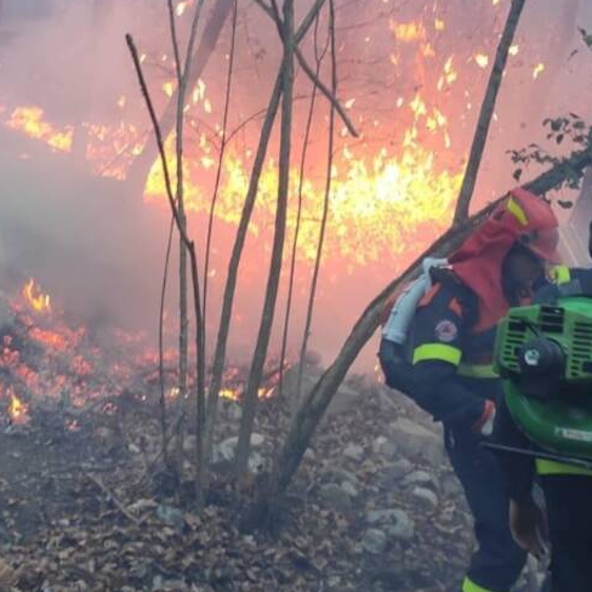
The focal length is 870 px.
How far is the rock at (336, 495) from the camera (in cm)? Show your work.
Edge pixels: (319, 495), (358, 495)
True span ≈ 26.4 cm
Apparent span = 358 - 319 = 39 px
Distance from the camera = focal length × true span / apparent span = 870 × 26.4 / 39 = 588.9 cm
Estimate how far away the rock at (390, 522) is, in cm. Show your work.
Edge pixels: (366, 518), (414, 526)
True span ≈ 32.1 cm
Apparent span = √((414 - 366)² + (526 - 518)²) = 49 px
Distance from the camera = focal length × true span / apparent span = 870 × 32.1 / 49 = 569.9 cm
